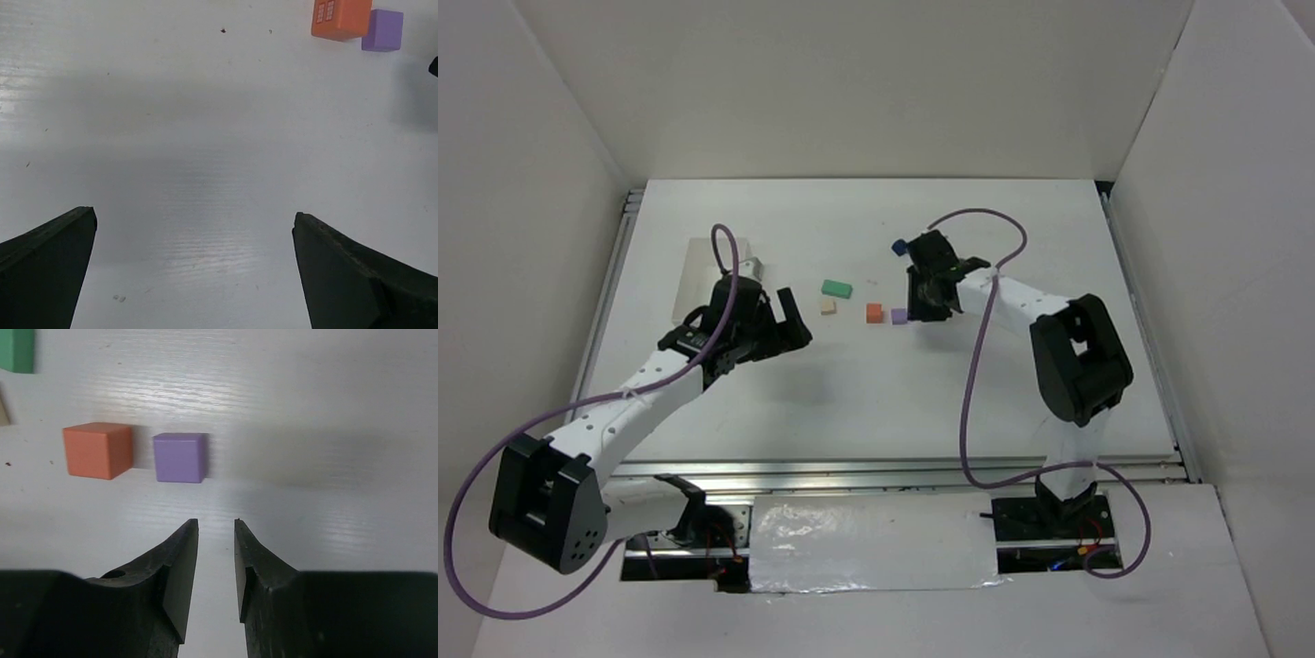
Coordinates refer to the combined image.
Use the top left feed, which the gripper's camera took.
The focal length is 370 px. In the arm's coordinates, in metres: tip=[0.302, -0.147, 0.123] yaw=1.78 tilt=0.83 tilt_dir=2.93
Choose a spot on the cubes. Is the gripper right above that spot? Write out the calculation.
Cubes: at (341, 14)
Where the gripper would land: (129, 179)
Error right in the picture: about 0.144 m
Error up in the picture: about 0.116 m
Picture right, in the arm's axes = (cos(yaw), sin(yaw)) = (cos(1.78), sin(1.78)) = (-0.208, 0.978)
Picture up, in the arm's axes = (-sin(yaw), cos(yaw)) = (-0.978, -0.208)
Move = error right * picture right + error up * picture up = 0.144 * (-0.208, 0.978) + 0.116 * (-0.978, -0.208) = (-0.143, 0.117) m
Target = tip + move = (0.302, -0.147) + (-0.143, 0.117) = (0.159, -0.030) m
Distance to move = sqrt((-0.143)^2 + 0.117^2) = 0.185 m
Lined up (within 0.02 m)? 0.185 >= 0.02, so no
